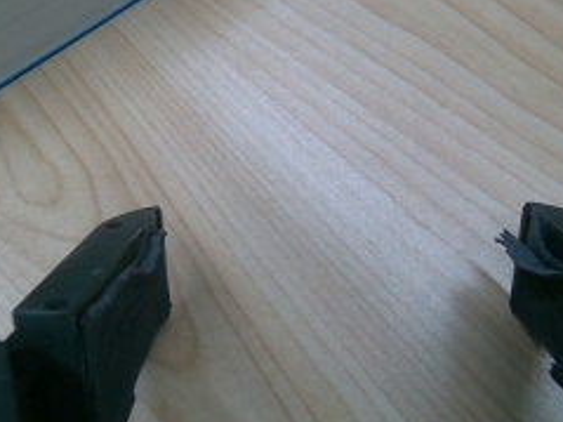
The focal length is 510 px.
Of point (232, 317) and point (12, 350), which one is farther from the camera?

point (232, 317)

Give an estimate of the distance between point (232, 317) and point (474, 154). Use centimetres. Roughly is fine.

7

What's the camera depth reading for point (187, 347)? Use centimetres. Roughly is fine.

10

